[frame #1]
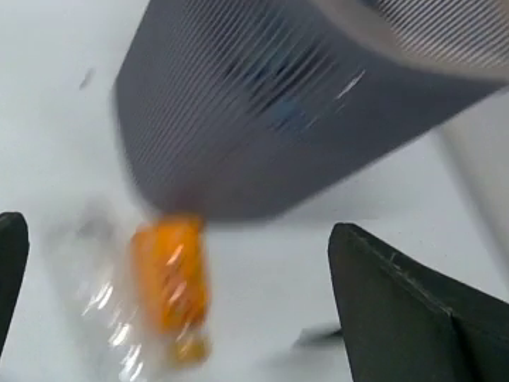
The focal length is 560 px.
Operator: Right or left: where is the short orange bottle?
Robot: left
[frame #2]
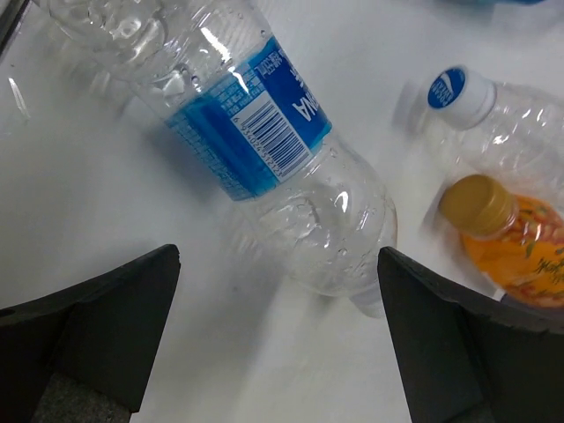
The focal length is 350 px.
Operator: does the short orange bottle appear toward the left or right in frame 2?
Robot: right
